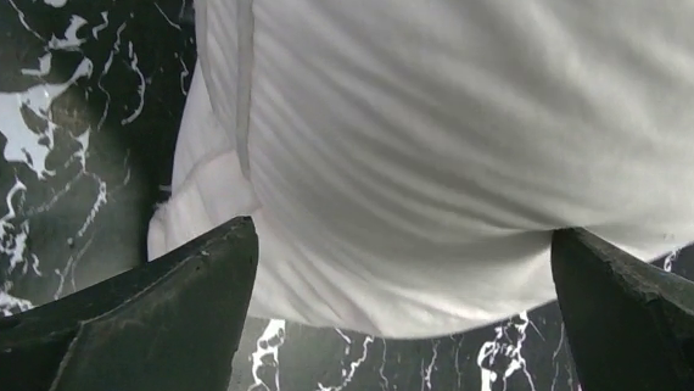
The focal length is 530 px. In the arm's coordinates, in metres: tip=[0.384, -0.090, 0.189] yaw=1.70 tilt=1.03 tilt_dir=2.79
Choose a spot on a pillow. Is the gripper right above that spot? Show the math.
Pillow: at (513, 90)
Spot straight below the gripper: (402, 231)
Error right in the picture ~ 0.002 m
Error up in the picture ~ 0.036 m
Picture right, in the arm's axes = (cos(yaw), sin(yaw)) = (cos(1.70), sin(1.70)) = (-0.129, 0.992)
Picture up, in the arm's axes = (-sin(yaw), cos(yaw)) = (-0.992, -0.129)
Move = error right * picture right + error up * picture up = 0.002 * (-0.129, 0.992) + 0.036 * (-0.992, -0.129) = (-0.036, -0.003) m
New position = tip + move = (0.384, -0.090) + (-0.036, -0.003) = (0.348, -0.093) m
Distance to move = sqrt((-0.036)**2 + (-0.003)**2) = 0.036 m
Lined up (within 0.02 m)? 0.036 >= 0.02, so no
